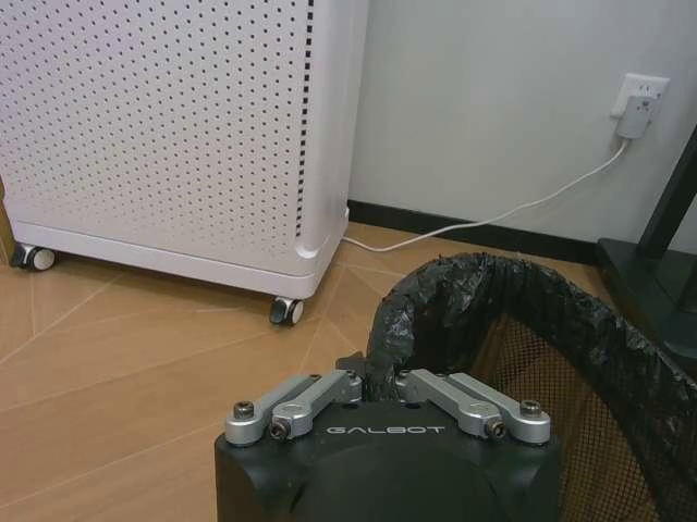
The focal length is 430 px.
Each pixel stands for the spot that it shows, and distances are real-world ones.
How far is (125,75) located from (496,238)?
869 millimetres

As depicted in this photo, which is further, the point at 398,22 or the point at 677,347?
the point at 398,22

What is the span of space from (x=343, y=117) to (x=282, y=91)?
0.153m

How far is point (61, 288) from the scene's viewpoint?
2.481 ft

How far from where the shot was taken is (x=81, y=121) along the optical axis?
2.075 feet

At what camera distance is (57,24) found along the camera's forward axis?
22.55 inches

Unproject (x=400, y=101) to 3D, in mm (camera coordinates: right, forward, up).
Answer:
(115, 989, 384)

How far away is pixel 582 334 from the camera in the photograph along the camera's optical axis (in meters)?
0.273

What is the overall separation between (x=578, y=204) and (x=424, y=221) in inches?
14.41

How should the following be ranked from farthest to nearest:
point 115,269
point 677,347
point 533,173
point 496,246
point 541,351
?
point 496,246
point 533,173
point 115,269
point 677,347
point 541,351

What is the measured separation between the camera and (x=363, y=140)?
1.049 meters

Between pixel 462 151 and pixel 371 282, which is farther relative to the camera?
pixel 462 151

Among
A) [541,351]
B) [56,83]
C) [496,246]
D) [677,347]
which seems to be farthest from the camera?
[496,246]

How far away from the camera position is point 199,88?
0.575 m

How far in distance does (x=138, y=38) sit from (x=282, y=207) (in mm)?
288

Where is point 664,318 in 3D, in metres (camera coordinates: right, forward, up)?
(0.536, 0.726, -0.086)

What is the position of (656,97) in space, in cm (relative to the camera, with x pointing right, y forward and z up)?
(62.2, 86.6, 34.7)

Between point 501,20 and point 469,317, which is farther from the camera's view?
point 501,20

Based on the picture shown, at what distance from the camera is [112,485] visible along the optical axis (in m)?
0.463

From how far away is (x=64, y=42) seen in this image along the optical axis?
58.2 centimetres

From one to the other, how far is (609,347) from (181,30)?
58.8cm

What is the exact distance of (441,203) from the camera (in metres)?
1.085

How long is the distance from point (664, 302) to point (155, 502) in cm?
85.7
